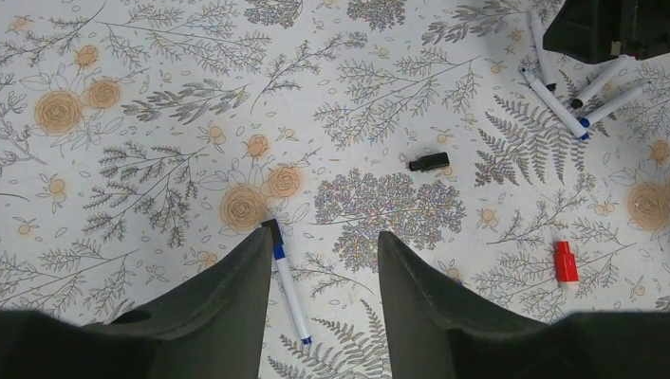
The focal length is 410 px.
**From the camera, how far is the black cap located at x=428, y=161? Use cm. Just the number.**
35.2

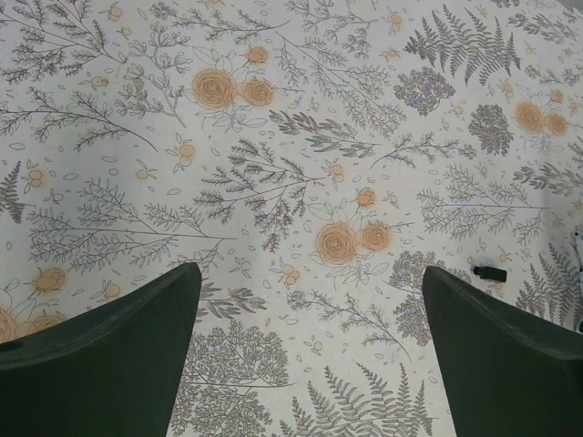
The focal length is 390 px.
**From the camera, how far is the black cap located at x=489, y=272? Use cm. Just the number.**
37.9

